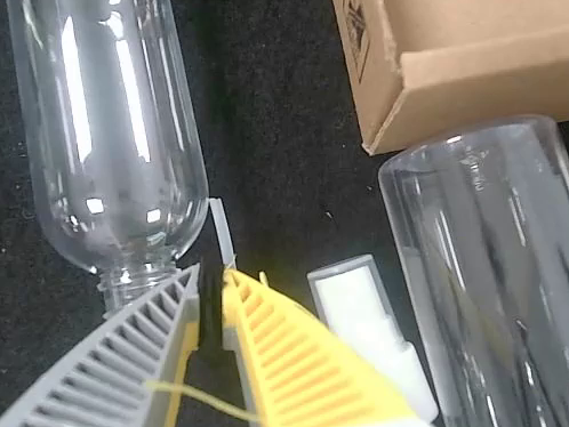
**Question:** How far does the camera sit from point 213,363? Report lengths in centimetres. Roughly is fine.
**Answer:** 14 centimetres

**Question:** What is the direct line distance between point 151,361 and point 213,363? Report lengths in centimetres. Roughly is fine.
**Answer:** 4 centimetres

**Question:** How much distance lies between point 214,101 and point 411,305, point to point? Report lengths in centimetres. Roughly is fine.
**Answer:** 8 centimetres

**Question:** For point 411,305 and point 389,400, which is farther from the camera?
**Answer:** Point 411,305

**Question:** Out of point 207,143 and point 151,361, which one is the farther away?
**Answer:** Point 207,143

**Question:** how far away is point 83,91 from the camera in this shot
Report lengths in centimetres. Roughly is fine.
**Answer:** 14 centimetres

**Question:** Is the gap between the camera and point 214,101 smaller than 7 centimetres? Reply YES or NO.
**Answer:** NO

